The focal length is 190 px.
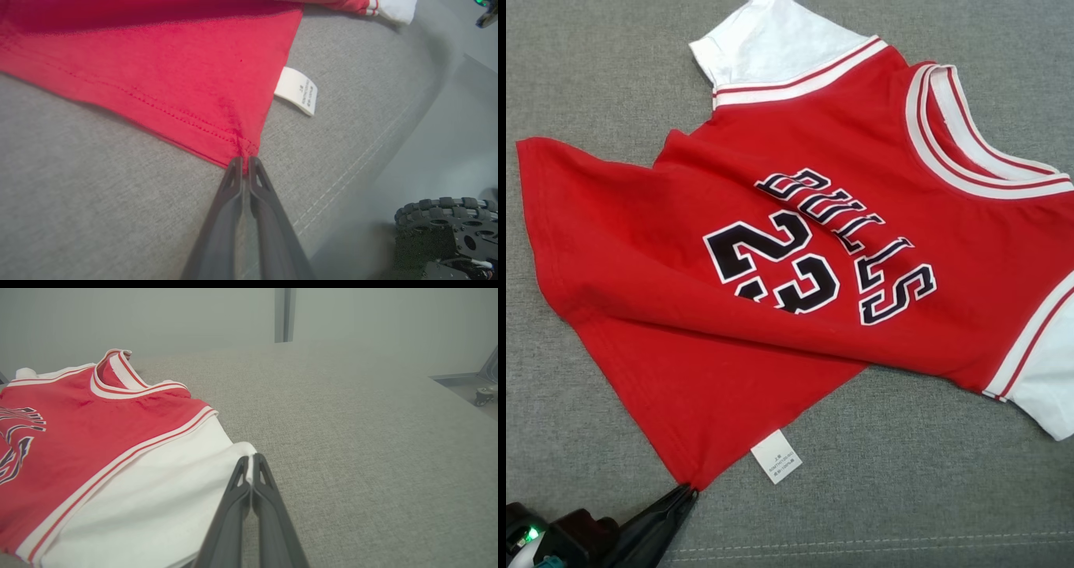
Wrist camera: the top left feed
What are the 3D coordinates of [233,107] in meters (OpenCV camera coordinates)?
(-0.009, -0.024, 0.115)

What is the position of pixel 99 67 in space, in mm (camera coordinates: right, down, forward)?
(-82, -44, 103)

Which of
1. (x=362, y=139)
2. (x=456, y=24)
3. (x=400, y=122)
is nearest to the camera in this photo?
(x=362, y=139)

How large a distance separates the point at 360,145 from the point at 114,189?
0.495ft

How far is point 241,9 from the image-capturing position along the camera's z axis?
149mm

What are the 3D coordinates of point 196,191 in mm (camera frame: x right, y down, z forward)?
(-25, 21, 92)

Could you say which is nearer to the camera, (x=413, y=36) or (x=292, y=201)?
(x=292, y=201)

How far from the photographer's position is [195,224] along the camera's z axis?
87 millimetres

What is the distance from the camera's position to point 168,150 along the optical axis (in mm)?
95

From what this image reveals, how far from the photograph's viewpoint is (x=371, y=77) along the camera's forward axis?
0.555 ft

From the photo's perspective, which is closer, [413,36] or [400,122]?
[400,122]

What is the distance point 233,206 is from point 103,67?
0.104 metres

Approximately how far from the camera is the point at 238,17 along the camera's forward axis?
0.477 feet

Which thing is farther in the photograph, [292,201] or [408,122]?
[408,122]

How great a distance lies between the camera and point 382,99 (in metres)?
0.164

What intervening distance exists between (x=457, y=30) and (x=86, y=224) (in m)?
0.531

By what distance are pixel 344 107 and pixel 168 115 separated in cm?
12.3

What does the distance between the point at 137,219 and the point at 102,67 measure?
0.085 meters

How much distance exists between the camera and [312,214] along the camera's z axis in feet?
0.355

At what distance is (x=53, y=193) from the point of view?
0.074m

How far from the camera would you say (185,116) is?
0.104 m

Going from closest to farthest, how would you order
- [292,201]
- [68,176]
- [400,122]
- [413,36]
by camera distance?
1. [68,176]
2. [292,201]
3. [400,122]
4. [413,36]

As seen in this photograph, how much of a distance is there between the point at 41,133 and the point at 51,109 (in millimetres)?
13
